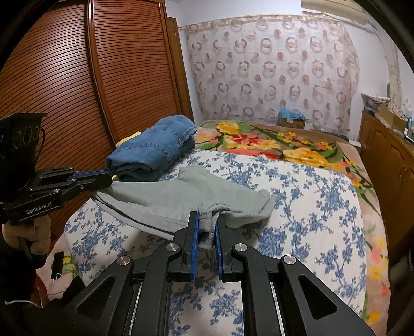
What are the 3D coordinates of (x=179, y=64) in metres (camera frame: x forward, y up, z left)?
(1.761, 1.510, 0.343)

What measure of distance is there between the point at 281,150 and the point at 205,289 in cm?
98.9

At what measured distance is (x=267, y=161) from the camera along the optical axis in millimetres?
417

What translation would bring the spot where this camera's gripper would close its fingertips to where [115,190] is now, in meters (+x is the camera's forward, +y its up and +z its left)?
(0.056, 0.020, 0.117)

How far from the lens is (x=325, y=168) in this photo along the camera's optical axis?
2.450 feet

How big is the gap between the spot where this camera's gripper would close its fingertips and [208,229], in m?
0.024

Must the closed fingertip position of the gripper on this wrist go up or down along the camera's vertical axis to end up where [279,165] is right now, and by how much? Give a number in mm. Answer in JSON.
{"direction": "up", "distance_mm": 67}

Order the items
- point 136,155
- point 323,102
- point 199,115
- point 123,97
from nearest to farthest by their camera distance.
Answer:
point 136,155
point 123,97
point 323,102
point 199,115

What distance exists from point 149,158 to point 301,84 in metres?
1.923

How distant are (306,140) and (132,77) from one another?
1341 mm

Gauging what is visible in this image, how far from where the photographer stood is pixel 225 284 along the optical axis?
0.193 metres

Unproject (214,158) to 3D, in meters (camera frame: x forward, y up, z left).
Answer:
(0.472, 0.056, -0.028)

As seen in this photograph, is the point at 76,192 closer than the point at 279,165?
Yes

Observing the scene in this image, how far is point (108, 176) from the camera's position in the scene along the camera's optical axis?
0.170 metres

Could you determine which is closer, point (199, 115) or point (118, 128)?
point (118, 128)

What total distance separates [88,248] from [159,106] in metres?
1.133

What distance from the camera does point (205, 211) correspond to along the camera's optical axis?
11.7 cm

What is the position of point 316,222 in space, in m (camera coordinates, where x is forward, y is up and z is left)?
(0.242, -0.085, -0.206)

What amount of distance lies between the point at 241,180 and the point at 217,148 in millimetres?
723

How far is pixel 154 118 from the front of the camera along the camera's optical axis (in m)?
1.137

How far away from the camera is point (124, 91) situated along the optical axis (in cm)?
84.2

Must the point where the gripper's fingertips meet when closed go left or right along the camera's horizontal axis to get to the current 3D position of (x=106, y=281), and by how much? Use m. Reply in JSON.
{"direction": "left", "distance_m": 0.045}

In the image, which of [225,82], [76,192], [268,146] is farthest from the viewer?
[225,82]

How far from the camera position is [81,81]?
58.2cm

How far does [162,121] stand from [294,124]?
61.73 inches

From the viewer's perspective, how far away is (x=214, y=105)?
2138 millimetres

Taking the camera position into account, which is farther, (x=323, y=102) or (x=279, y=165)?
(x=323, y=102)
